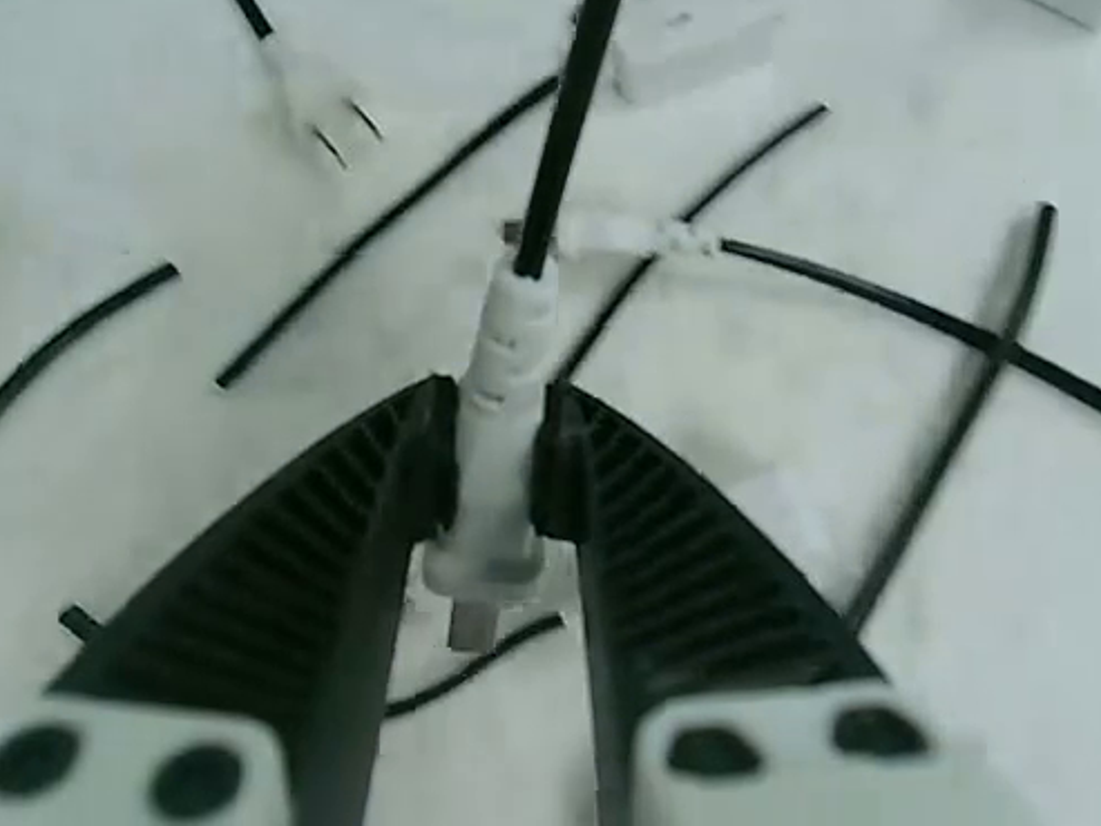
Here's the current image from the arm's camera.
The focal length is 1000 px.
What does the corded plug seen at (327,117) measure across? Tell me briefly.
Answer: The width across the corded plug seen at (327,117) works out to 2.4 centimeters.
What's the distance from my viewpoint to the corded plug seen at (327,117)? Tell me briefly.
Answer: From the lens, the corded plug seen at (327,117) is about 30.3 centimeters away.
